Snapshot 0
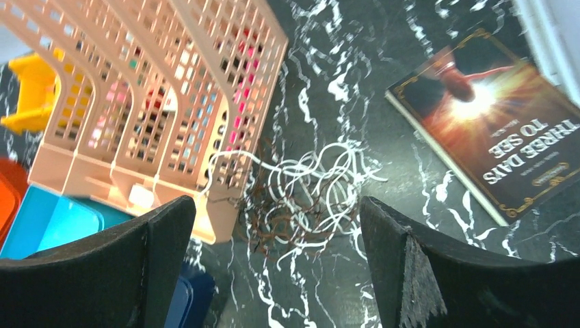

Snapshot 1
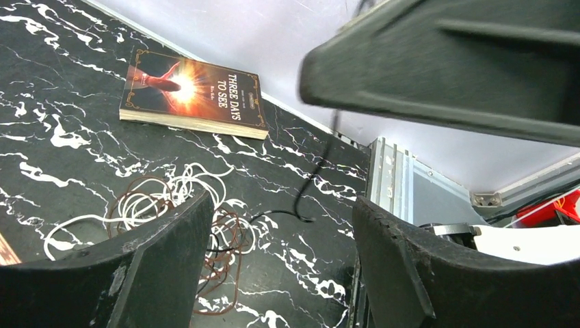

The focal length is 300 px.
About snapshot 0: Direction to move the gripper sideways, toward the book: right.
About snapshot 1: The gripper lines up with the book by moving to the left.
